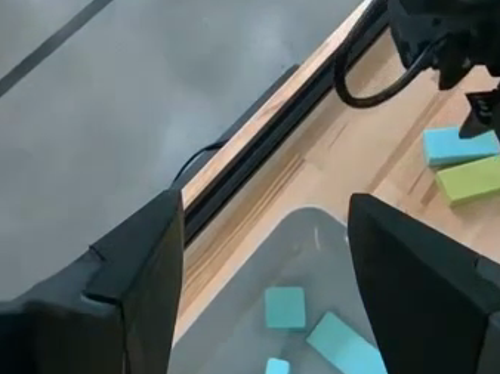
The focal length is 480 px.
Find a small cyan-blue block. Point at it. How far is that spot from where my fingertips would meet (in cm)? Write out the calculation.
Where the fingertips would meet: at (281, 217), depth ≈ 11.0 cm
Small cyan-blue block: at (284, 299), depth ≈ 36.9 cm
Ahead = object depth - fingertip depth = 36.9 - 11.0 = 25.9 cm
Right of the fingertips ≈ 2.7 cm
Down from the fingertips ≈ 10.9 cm
Total distance = √(ahead² + right² + down²) = √(25.9² + 2.7² + 10.9²) = 28.2 cm
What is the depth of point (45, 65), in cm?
179.8
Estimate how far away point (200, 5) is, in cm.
180.0
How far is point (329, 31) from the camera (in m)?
1.613
